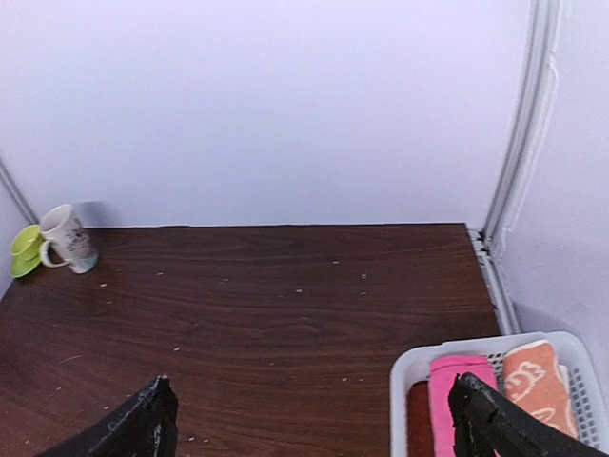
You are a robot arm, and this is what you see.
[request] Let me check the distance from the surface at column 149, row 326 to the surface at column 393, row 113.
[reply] roughly 542 millimeters
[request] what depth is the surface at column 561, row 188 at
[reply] It's 376 millimeters away.
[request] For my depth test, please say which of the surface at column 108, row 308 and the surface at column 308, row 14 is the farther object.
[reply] The more distant is the surface at column 108, row 308.
